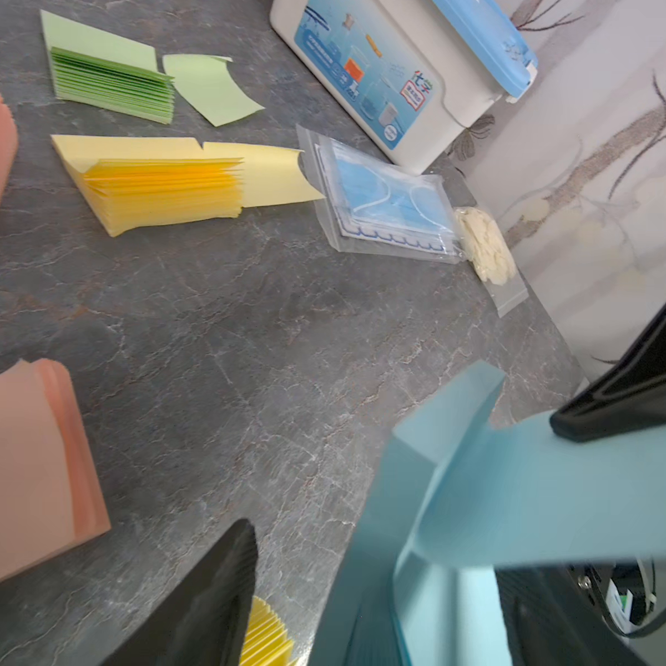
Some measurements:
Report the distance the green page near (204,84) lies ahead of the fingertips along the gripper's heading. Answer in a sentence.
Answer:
Measured along the approach axis, the fingertips are short of the green page near (204,84) by 0.368 meters.
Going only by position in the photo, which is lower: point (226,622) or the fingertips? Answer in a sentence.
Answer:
In the photo, point (226,622) appears lower than the fingertips.
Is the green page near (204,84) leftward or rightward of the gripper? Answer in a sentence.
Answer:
To line up with the green page near (204,84), the gripper must shift left.
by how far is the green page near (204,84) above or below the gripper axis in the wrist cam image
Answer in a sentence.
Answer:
From the hand camera's perspective, the green page near (204,84) is offset from the gripper centerline by 0.125 meters up.
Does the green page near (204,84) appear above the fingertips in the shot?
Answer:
Yes.
